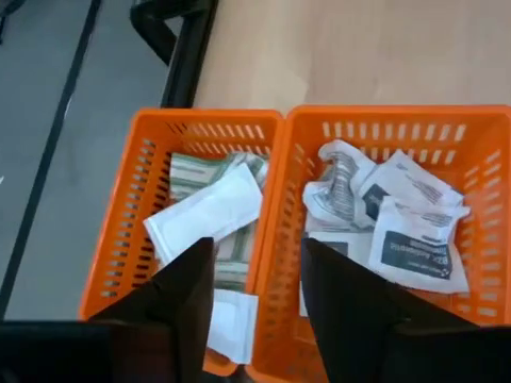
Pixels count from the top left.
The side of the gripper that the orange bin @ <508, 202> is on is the right.
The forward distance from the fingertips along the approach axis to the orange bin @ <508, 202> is 4.8 cm.
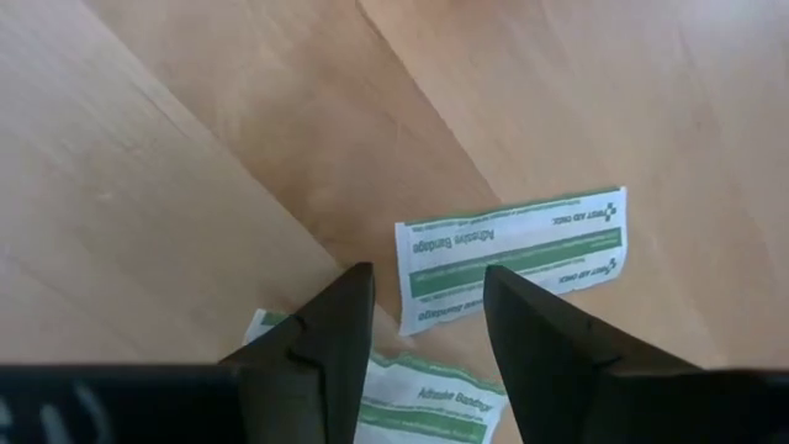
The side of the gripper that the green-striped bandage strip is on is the right.
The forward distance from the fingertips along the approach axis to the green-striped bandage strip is 1.4 cm.
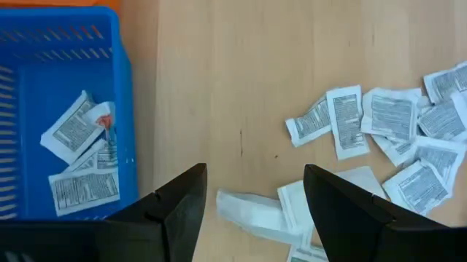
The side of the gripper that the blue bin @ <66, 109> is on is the left.
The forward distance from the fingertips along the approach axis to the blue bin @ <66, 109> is 9.1 cm.
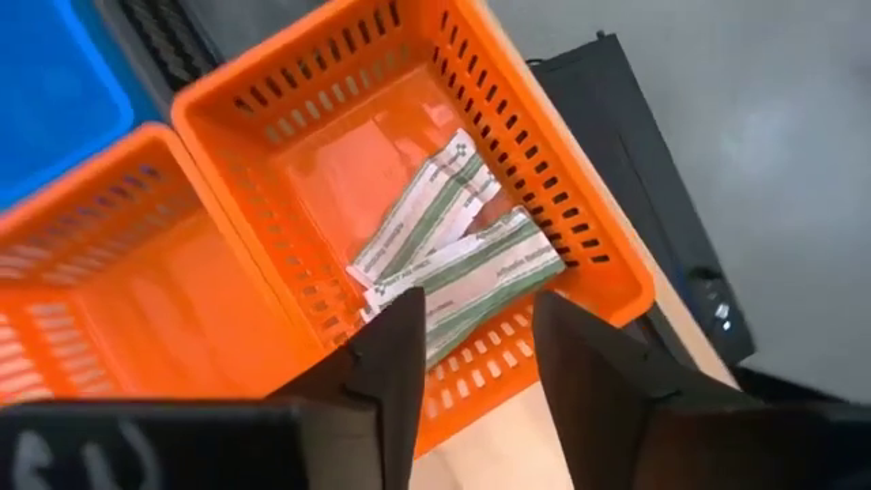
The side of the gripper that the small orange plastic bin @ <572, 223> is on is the right.
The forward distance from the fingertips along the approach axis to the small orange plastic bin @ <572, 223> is 7.4 cm.
